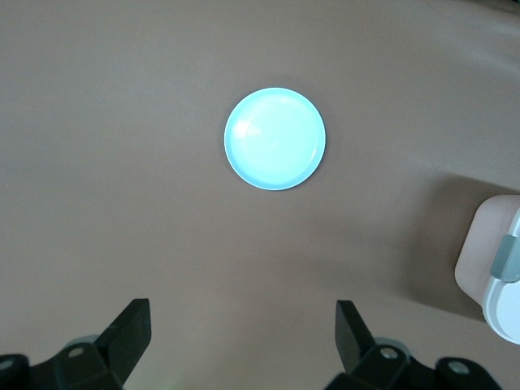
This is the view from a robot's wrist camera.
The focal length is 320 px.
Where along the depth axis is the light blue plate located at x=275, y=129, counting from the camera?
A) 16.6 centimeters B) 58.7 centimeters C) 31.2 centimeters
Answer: B
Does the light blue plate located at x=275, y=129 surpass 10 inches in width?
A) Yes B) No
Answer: B
